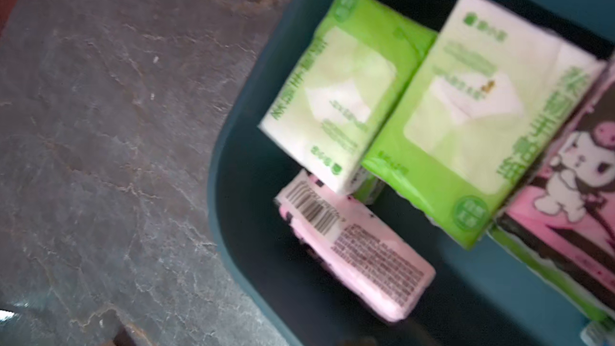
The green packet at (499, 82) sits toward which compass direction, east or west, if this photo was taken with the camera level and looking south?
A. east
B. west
B. west
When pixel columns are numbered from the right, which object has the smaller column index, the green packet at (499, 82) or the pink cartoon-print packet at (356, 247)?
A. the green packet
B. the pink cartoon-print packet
A. the green packet
